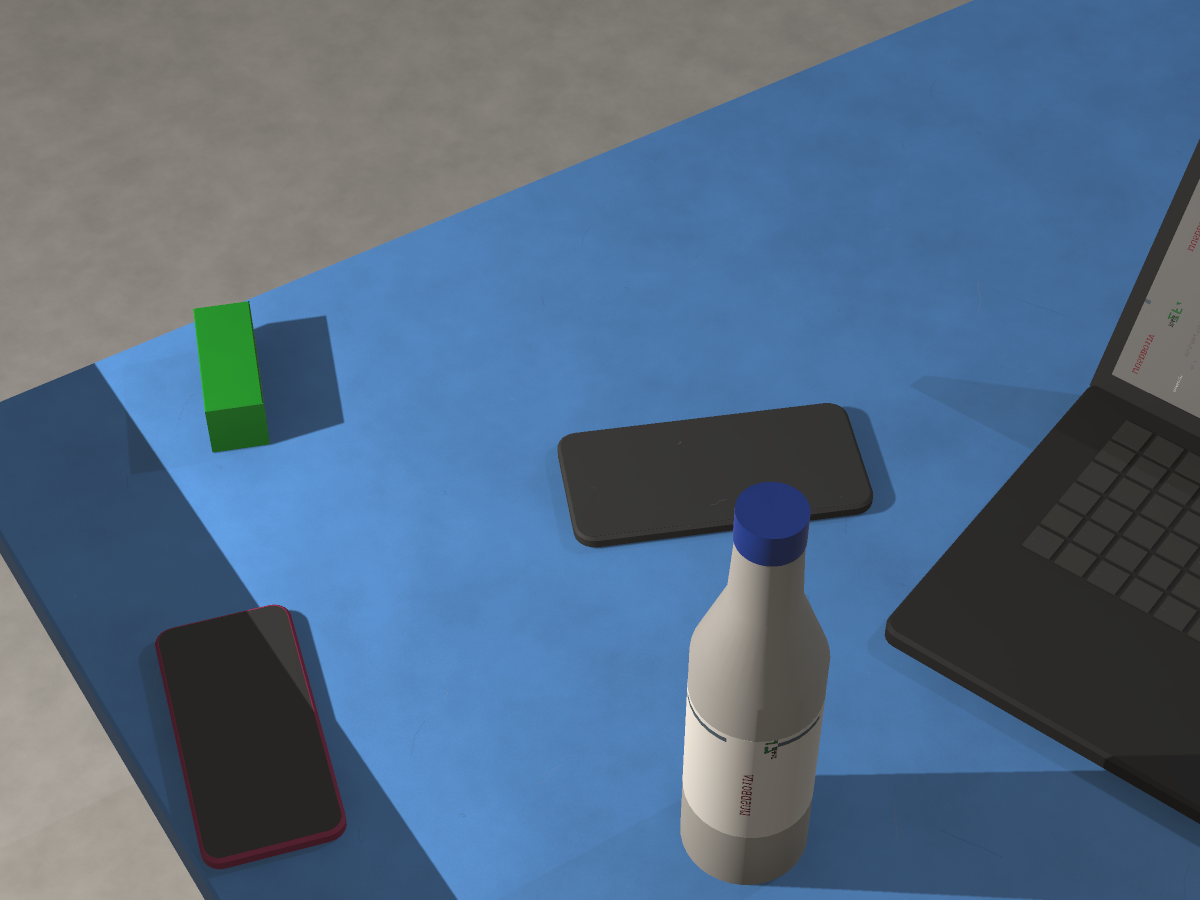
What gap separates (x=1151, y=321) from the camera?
1.217 m

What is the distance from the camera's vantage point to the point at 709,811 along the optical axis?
100.7cm

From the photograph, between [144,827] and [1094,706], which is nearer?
[1094,706]

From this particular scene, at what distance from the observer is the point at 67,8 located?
2.884 meters

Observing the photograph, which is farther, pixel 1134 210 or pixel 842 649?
pixel 1134 210

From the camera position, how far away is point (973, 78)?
143.9 centimetres

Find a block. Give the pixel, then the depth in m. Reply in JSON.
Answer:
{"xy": [230, 377], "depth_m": 1.212}

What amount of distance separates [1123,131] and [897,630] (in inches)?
17.31

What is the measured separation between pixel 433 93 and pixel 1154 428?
5.536 ft

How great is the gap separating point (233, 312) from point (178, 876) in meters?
0.920

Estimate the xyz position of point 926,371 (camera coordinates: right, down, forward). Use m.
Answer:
(0.183, -0.044, 1.263)

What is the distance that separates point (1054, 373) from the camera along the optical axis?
4.142ft

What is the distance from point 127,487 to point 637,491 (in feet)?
0.896

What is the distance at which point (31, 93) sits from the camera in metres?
2.769

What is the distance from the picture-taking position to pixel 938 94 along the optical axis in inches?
56.23

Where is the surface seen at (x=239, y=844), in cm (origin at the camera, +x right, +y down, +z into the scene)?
(-16.8, 18.3, 104.5)

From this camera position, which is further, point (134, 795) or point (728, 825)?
point (134, 795)

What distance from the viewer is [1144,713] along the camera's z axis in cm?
109.1
